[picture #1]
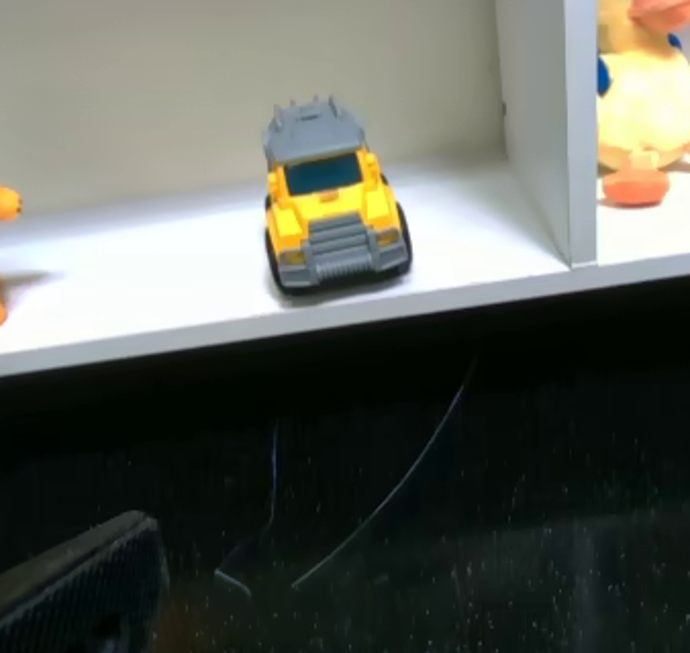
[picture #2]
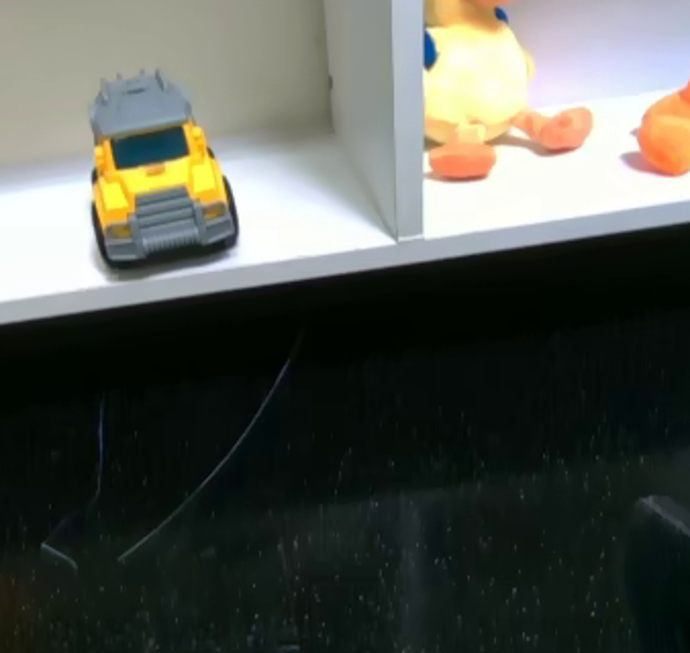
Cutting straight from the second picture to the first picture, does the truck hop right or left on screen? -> right
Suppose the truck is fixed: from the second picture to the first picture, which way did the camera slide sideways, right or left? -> left
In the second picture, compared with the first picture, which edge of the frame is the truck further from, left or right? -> right
